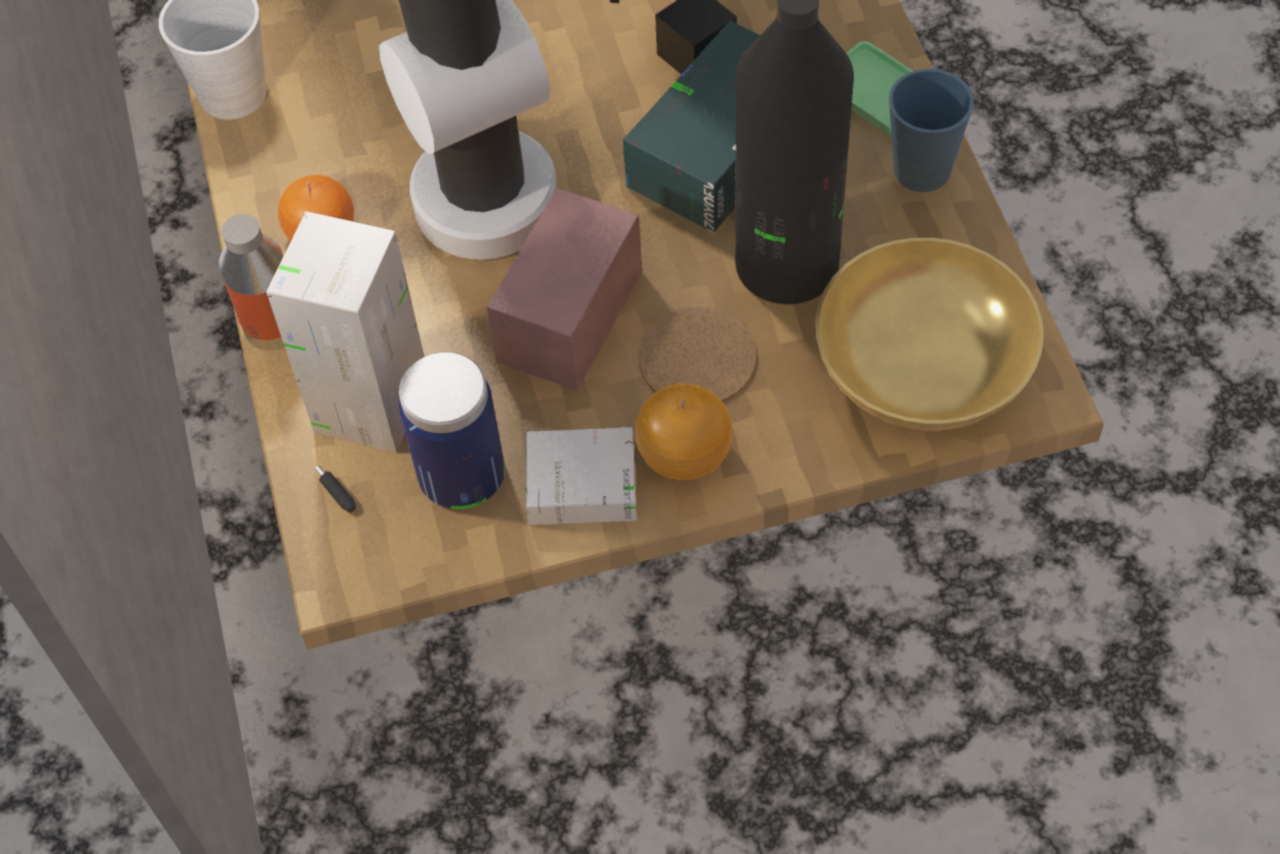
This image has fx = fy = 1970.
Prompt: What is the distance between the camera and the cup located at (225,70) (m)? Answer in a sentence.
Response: Relative to the camera, the cup located at (225,70) sits at a depth of 1.71 meters.

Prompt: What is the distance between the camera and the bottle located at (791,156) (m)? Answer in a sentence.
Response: Relative to the camera, the bottle located at (791,156) sits at a depth of 1.48 meters.

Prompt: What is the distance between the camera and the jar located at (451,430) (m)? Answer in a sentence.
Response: Relative to the camera, the jar located at (451,430) sits at a depth of 1.45 meters.

